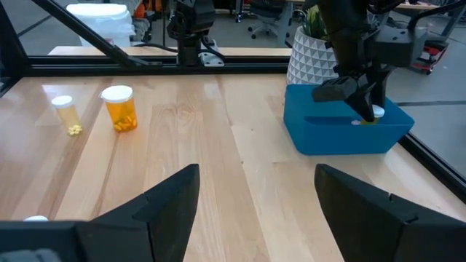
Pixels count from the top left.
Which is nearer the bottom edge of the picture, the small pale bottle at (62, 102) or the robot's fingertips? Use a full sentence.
The robot's fingertips are nearer the bottom of the picture than the small pale bottle at (62, 102).
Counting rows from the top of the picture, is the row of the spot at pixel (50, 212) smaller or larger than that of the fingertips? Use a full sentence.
The row number is larger for the spot at pixel (50, 212).
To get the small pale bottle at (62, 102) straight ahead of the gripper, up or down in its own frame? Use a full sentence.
You'd move down.
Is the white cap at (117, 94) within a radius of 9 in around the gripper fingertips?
Nope.
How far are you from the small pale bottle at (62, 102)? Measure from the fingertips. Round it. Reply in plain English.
Distance from the fingertips to the small pale bottle at (62, 102): 14 in.
